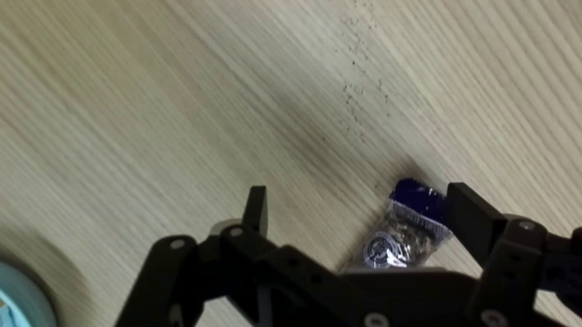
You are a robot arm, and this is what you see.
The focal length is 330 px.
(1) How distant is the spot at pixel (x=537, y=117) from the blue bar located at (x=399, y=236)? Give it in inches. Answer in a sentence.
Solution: I'd say 4.0 inches.
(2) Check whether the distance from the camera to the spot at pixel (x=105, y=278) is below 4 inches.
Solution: No.
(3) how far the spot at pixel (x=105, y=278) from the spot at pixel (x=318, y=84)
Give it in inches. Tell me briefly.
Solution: Roughly 7.5 inches.
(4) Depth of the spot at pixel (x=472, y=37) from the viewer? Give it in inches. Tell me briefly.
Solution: Roughly 7.1 inches.
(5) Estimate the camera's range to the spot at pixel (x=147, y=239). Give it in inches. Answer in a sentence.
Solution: Its depth is about 8.5 inches.
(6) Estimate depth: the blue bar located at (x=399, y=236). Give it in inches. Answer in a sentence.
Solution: Its depth is about 7.3 inches.
